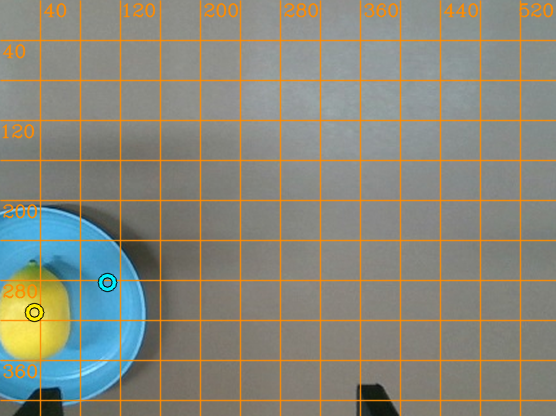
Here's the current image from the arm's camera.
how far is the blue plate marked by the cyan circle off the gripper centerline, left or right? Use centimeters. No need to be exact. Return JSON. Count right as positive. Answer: {"right_cm": -12}
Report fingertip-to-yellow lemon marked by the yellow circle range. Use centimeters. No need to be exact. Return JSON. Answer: {"estimate_cm": 32}
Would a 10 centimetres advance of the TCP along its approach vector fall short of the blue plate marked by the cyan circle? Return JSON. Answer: {"estimate": true}
